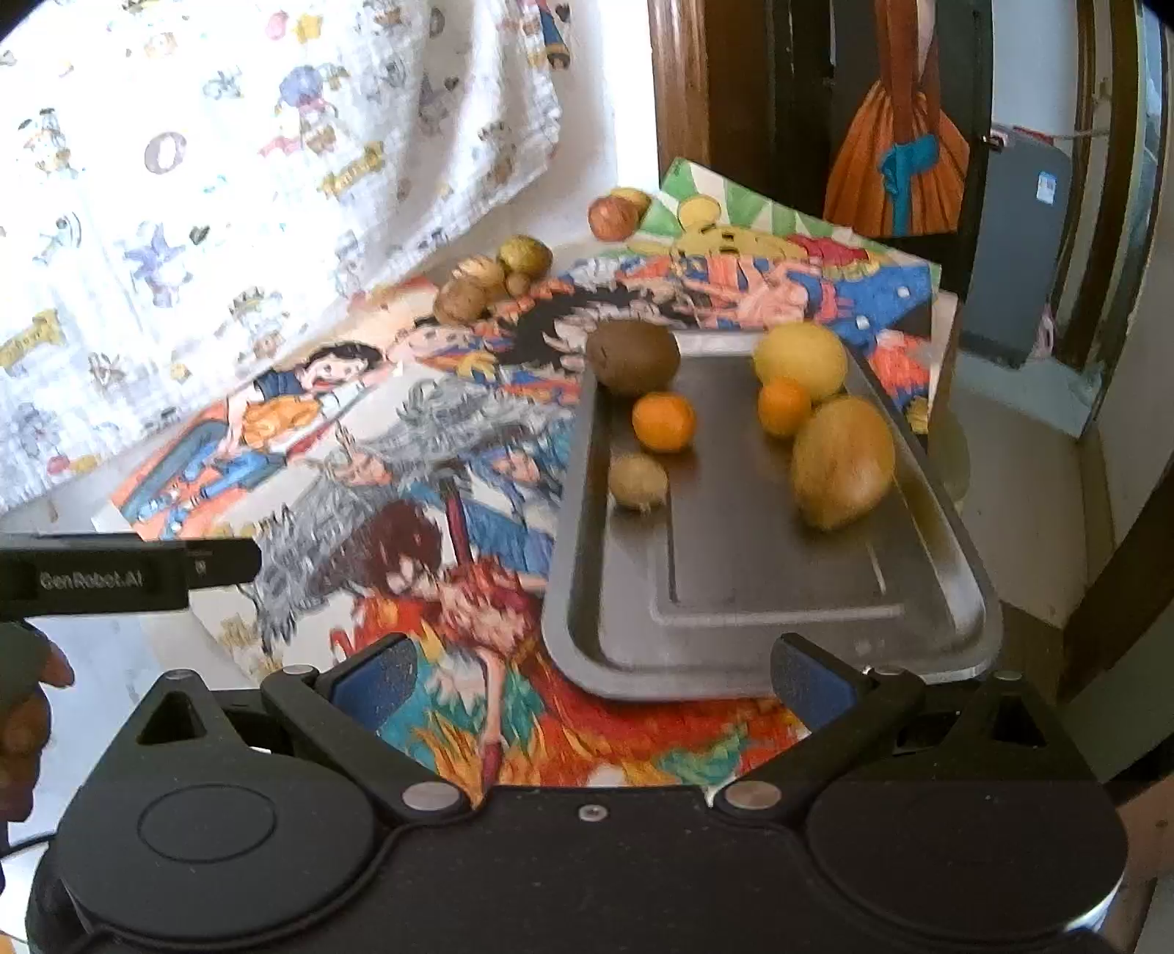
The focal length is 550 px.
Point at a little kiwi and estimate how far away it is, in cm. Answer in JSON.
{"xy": [638, 481], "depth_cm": 27.1}
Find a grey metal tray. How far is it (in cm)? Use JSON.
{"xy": [770, 602], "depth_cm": 23.1}
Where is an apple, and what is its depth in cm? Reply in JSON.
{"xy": [612, 216], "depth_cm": 60.6}
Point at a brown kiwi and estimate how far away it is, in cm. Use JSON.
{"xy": [632, 357], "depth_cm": 33.3}
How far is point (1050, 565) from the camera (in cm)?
94.1
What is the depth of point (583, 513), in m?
0.266
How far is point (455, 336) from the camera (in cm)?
46.0
